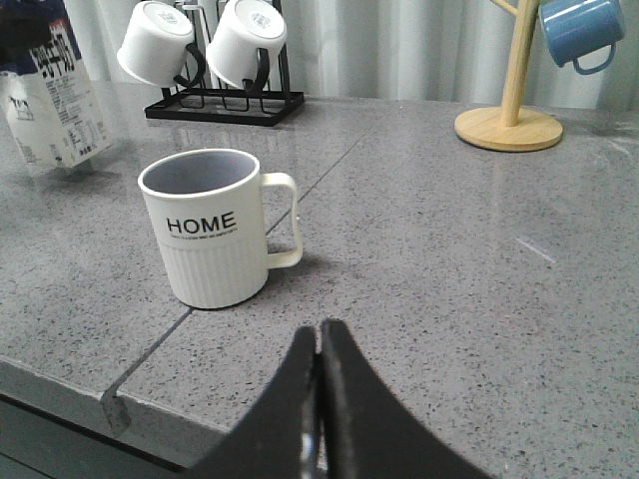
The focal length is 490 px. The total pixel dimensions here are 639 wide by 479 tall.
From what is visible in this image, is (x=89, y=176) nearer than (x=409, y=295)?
No

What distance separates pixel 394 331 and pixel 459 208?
0.611 ft

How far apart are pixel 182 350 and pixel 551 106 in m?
0.657

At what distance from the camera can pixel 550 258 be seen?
393 millimetres

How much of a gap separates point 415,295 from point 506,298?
0.064m

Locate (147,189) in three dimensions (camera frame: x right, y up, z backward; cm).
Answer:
(-11.0, 2.5, -32.1)

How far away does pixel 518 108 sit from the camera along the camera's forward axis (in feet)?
1.984

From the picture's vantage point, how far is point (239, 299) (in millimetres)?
363

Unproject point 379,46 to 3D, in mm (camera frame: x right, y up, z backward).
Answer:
(101, 290, -789)

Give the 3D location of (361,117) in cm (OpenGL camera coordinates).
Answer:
(6.7, 16.2, -72.2)

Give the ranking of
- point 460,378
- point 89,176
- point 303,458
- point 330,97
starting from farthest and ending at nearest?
point 330,97, point 89,176, point 460,378, point 303,458

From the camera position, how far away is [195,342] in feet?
1.092

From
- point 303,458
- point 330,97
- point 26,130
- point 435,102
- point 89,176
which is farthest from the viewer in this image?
point 330,97

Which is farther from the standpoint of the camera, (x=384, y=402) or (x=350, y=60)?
(x=350, y=60)

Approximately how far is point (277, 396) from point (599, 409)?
257mm

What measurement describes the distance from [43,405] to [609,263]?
419 mm

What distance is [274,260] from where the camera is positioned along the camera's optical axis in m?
0.384

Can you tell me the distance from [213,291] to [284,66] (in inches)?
19.53

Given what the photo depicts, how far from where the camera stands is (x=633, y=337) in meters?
0.313

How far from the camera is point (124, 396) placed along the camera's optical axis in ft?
0.979

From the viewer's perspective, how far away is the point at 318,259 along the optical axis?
40.9 centimetres

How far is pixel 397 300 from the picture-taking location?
0.359 m

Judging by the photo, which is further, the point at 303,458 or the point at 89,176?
the point at 89,176
